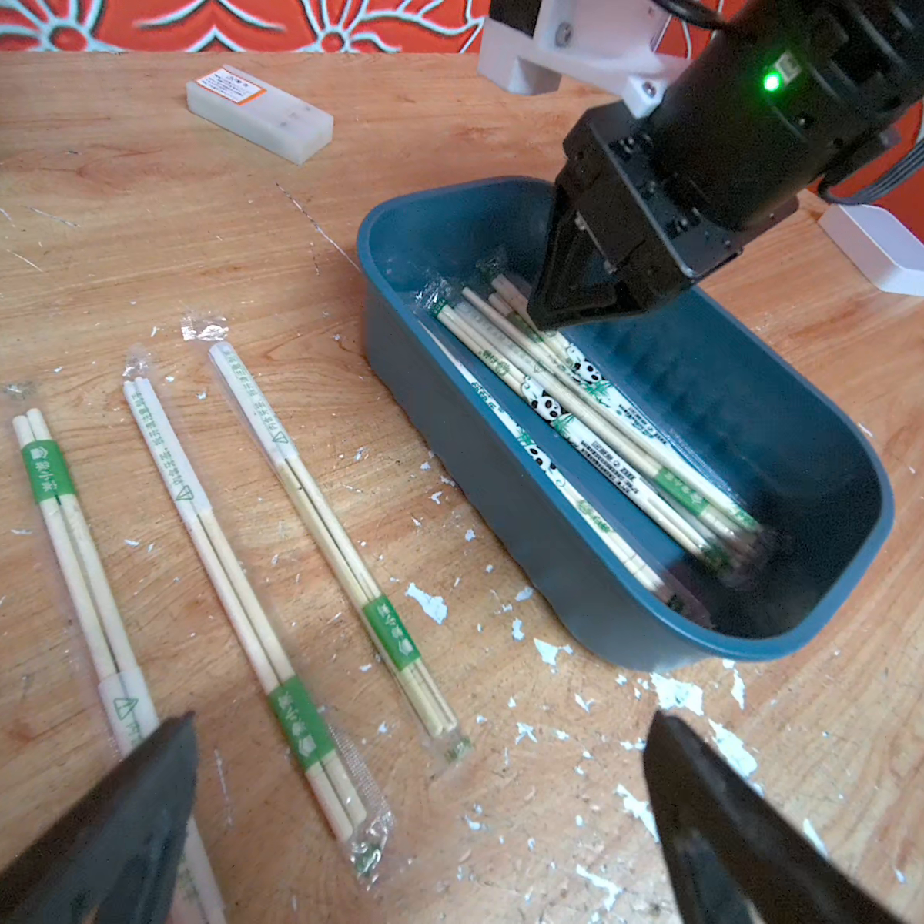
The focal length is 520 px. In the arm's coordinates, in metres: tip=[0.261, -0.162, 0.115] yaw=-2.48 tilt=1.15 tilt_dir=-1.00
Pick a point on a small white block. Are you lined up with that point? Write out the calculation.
Small white block: pixel (231, 98)
Going straight down, the gripper lands at: (355, 803)
Offset right in the picture ≈ -0.123 m
Offset up in the picture ≈ 0.397 m
Picture right, in the arm's axes = (cos(yaw), sin(yaw)) = (cos(-2.48), sin(-2.48)) = (-0.789, -0.614)
Picture up, in the arm's axes = (-sin(yaw), cos(yaw)) = (0.614, -0.789)
Move = offset right × picture right + offset up × picture up = -0.123 × (-0.789, -0.614) + 0.397 × (0.614, -0.789) = (0.341, -0.238) m
Target = tip + move = (0.261, -0.162) + (0.341, -0.238) = (0.602, -0.400) m
Length of the move = √(0.341² + (-0.238)²) = 0.416 m
Lined up (within 0.02 m)? 0.416 ≥ 0.02, so no
